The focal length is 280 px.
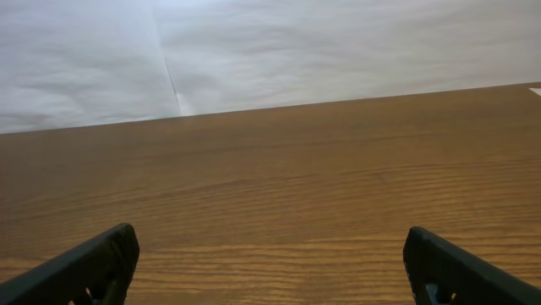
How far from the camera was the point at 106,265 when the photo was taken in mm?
81

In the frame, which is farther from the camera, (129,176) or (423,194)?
(129,176)

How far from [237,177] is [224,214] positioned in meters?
0.08

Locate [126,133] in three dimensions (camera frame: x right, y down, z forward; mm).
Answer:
(-320, -49, 618)

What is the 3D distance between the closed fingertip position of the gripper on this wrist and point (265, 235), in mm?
234

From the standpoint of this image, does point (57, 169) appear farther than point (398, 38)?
No

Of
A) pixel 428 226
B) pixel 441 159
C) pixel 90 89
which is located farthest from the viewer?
pixel 90 89

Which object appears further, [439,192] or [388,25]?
[388,25]

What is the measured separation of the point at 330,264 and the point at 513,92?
1.896 ft

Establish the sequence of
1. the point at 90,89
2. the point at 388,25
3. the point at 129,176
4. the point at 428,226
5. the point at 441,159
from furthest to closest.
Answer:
the point at 90,89 → the point at 388,25 → the point at 129,176 → the point at 441,159 → the point at 428,226

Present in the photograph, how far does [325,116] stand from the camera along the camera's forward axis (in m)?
0.57

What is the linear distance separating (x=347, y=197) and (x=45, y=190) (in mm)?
490

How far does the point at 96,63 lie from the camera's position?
0.60 meters

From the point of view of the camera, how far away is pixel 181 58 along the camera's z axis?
0.59 meters

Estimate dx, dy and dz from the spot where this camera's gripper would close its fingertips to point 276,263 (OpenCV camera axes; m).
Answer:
(0.008, 0.083, 0.190)

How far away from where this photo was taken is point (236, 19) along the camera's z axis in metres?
0.55

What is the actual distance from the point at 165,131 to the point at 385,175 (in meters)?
0.45

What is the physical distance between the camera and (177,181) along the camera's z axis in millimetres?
441

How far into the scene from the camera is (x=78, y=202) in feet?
1.39

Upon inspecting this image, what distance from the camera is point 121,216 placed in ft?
1.26

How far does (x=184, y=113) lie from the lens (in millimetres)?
663

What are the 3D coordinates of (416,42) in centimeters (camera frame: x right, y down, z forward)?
(30.1, -23.1, 56.3)

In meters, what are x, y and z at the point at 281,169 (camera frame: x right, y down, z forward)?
(0.018, 0.022, 0.434)

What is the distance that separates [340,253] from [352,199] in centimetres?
8.8

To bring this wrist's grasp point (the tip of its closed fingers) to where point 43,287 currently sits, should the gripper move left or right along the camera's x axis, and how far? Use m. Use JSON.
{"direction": "left", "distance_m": 0.051}

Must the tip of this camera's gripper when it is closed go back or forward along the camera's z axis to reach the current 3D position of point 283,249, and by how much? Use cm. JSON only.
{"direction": "forward", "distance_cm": 20.4}
